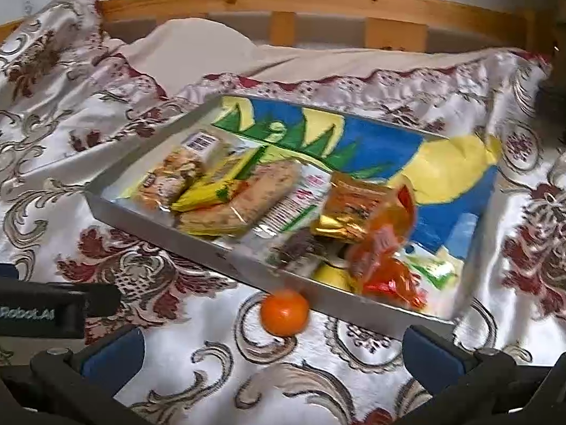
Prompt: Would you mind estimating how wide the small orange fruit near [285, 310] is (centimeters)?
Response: 3.4 centimeters

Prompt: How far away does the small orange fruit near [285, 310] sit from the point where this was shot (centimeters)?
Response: 26.4 centimeters

